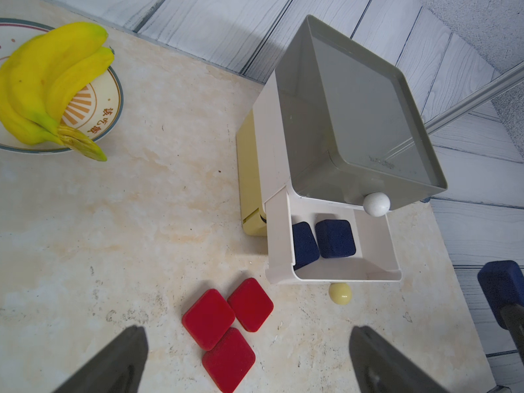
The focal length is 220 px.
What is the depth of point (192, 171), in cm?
37.3
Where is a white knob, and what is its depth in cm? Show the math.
Location: (375, 201)
Edge pixels: (376, 192), (376, 216)
Apparent span = 216 - 192 = 24 px
Real span: about 2.7 cm
Depth = focal length * real span / apparent span = 220 * 2.7 / 24 = 24.8 cm
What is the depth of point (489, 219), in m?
0.640
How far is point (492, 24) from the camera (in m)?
0.490
